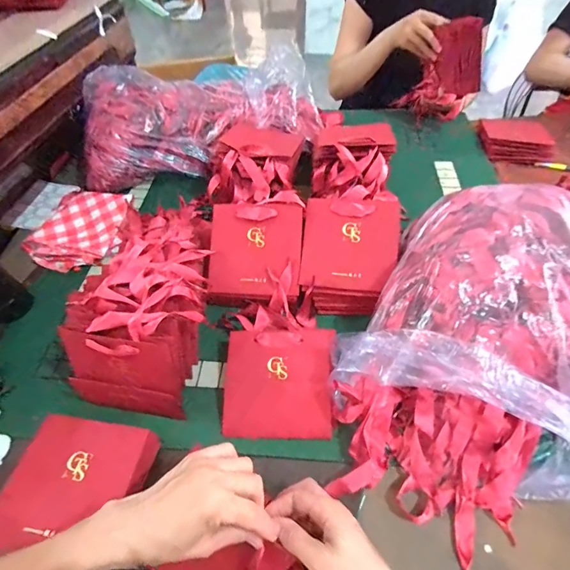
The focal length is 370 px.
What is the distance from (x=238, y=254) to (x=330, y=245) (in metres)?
0.139

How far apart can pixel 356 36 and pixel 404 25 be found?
202 millimetres

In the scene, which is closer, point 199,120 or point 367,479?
point 367,479

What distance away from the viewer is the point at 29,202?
0.750 meters

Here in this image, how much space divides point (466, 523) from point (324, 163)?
55.8cm

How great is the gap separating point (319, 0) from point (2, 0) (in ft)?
6.040

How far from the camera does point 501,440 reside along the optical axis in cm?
40.3

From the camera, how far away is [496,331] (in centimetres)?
41.5

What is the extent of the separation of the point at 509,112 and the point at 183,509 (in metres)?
1.436

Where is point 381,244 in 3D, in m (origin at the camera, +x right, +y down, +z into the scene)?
(0.143, -0.060, 0.542)

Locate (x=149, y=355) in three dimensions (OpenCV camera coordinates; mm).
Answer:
(-157, 82, 424)

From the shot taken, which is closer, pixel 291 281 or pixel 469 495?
pixel 469 495

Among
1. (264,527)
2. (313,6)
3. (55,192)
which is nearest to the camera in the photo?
(264,527)

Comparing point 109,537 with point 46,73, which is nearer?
point 109,537

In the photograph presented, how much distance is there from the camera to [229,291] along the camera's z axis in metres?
0.555

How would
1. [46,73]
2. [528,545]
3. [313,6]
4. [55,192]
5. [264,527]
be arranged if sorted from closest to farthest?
[264,527]
[528,545]
[46,73]
[55,192]
[313,6]

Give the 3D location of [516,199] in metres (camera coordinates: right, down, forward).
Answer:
(0.309, -0.114, 0.489)

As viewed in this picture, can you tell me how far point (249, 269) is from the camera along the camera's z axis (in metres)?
0.556

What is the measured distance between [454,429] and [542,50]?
1060mm

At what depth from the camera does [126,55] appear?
845mm

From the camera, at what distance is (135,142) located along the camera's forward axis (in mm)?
707

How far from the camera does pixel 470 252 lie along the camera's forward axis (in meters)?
0.438

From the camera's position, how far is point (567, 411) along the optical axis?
35.6cm
